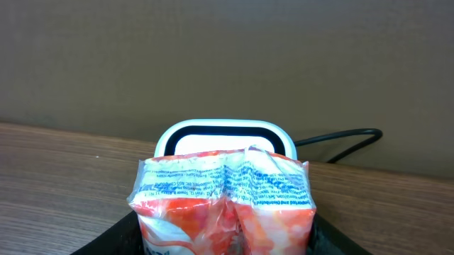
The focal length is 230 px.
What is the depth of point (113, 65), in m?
0.235
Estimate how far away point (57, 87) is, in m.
0.269
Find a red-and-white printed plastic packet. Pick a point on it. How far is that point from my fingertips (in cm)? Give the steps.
Where the fingertips would meet: at (224, 211), depth: about 9.5 cm
Red-and-white printed plastic packet: at (221, 202), depth: about 6.7 cm
Forward = object depth - fingertip depth = 6.7 - 9.5 = -2.8 cm
Right of the fingertips: about -0.1 cm
Down from the fingertips: about -1.3 cm
Straight-line distance = sqrt(forward^2 + right^2 + down^2) = sqrt((-2.8)^2 + (-0.1)^2 + (-1.3)^2) = 3.1 cm
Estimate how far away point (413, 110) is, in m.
0.203
